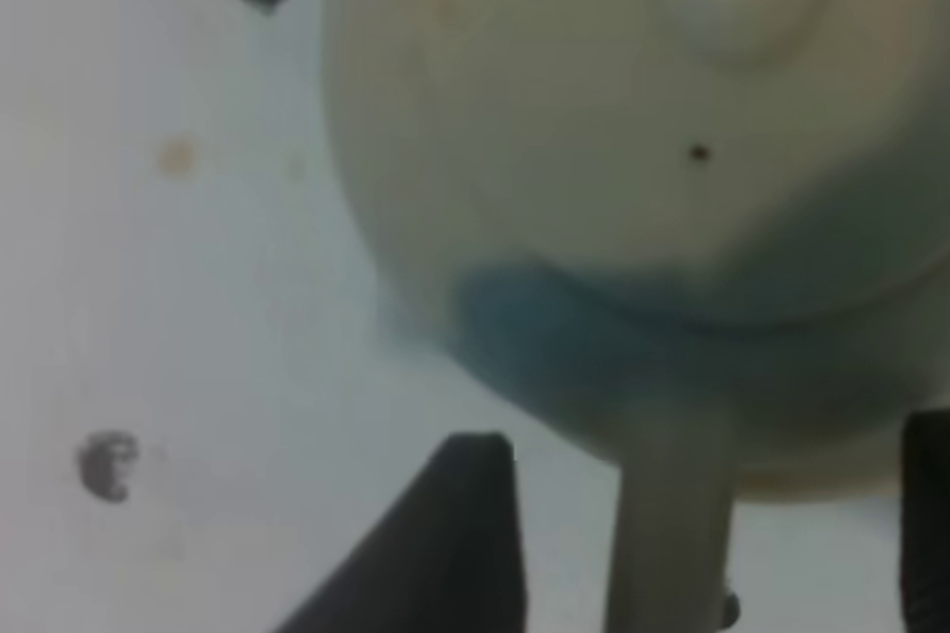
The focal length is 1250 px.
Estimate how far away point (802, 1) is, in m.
0.107
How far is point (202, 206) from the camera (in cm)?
18.1
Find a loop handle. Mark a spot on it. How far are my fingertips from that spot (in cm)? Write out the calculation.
Where the fingertips would meet: pixel (676, 479), depth: about 12.0 cm
Loop handle: pixel (673, 523), depth: about 11.4 cm
Ahead = object depth - fingertip depth = 11.4 - 12.0 = -0.6 cm
Right of the fingertips: about 0.0 cm
Down from the fingertips: about 0.2 cm
Distance = sqrt(ahead^2 + right^2 + down^2) = sqrt((-0.6)^2 + 0.0^2 + 0.2^2) = 0.6 cm
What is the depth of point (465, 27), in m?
0.115
